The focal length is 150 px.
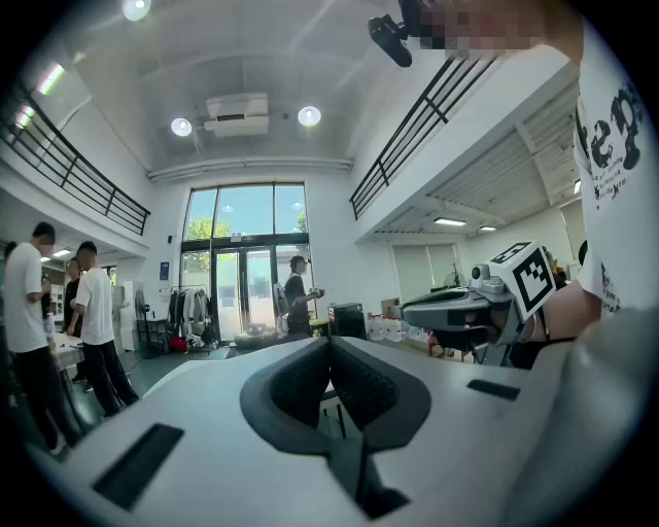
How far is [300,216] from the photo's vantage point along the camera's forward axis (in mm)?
4919

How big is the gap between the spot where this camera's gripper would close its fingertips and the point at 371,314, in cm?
470.6

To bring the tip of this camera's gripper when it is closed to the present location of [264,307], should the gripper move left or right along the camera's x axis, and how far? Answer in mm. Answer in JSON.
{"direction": "left", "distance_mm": 1844}

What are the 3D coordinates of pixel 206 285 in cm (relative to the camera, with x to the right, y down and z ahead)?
(-352.8, 67.4, 375.4)

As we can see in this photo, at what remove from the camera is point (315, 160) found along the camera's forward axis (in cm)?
462.0

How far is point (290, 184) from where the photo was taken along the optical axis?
5107 mm

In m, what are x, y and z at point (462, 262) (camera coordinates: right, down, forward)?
(6.373, 0.039, 6.131)

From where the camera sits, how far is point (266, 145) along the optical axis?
4.350 meters

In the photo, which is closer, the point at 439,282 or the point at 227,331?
the point at 227,331

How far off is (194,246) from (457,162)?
20.799ft

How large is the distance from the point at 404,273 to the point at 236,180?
6.641 m

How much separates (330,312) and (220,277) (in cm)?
323.5

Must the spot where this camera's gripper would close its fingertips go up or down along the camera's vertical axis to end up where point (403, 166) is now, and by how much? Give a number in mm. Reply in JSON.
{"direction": "up", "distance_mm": 2132}

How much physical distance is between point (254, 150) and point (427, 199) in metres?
5.363

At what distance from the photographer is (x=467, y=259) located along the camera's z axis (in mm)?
6287

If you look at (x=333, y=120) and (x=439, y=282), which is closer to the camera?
(x=333, y=120)

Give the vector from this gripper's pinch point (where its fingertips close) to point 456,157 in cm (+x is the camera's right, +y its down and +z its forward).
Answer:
(171.7, -147.4, 141.7)

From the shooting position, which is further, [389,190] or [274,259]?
[274,259]

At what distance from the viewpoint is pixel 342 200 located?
202.06 inches

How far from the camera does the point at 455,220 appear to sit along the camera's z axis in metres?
3.451

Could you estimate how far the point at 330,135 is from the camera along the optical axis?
426.4 centimetres

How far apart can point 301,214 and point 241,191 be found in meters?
2.243

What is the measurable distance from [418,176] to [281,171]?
4286 mm

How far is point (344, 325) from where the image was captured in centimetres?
325.6

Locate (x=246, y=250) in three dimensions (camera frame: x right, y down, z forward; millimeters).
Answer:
(-2443, -340, 4252)
